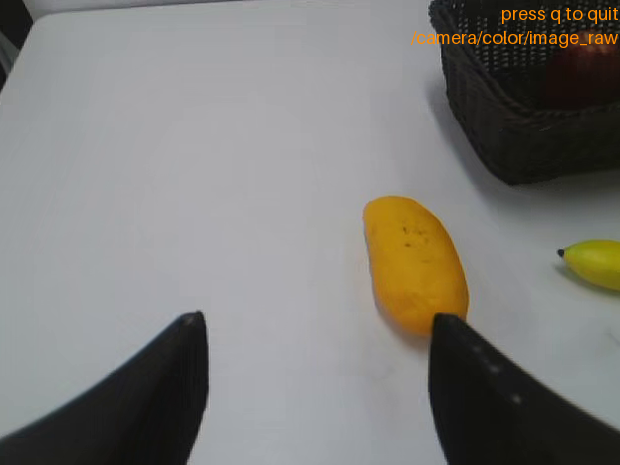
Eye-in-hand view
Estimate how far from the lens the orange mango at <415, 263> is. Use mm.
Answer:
Around 356 mm.
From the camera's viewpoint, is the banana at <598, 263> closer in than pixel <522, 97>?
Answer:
Yes.
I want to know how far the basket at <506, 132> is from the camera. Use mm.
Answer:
Around 420 mm.
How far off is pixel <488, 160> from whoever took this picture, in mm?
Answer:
Around 473 mm.
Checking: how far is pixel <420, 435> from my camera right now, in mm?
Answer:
Around 333 mm.
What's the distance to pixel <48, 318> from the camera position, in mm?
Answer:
Around 375 mm.
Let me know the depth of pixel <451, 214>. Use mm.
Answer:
Around 451 mm.
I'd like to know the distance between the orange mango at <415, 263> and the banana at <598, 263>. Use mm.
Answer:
Around 150 mm.
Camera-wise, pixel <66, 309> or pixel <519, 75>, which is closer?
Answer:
Pixel <66, 309>.
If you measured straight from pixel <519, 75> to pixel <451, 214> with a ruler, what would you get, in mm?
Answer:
Around 213 mm.
